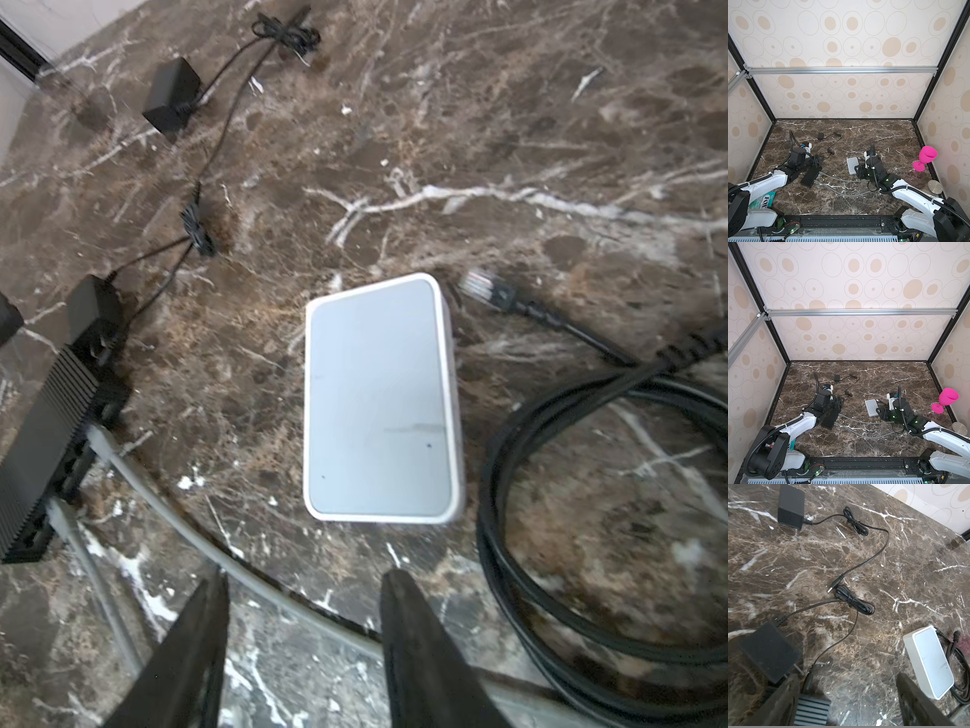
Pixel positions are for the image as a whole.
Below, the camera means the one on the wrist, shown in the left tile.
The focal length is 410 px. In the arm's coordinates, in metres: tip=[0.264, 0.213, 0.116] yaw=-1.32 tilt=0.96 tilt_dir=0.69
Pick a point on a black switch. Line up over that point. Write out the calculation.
Black switch: pixel (31, 466)
Spot straight below the gripper: (424, 561)
Offset right in the image ~ -0.275 m
Offset up in the image ~ 0.054 m
Image right, in the arm's axes = (cos(yaw), sin(yaw)) = (cos(-1.32), sin(-1.32)) = (0.248, -0.969)
Image up, in the arm's axes = (-sin(yaw), cos(yaw)) = (0.969, 0.248)
Move = offset right * image right + offset up * image up = -0.275 * (0.248, -0.969) + 0.054 * (0.969, 0.248) = (-0.016, 0.280) m
New position = tip + move = (0.264, 0.213) + (-0.016, 0.280) = (0.248, 0.493) m
Distance to move = sqrt((-0.016)**2 + 0.280**2) = 0.280 m
Already lined up (within 0.02 m)? 0.280 >= 0.02, so no
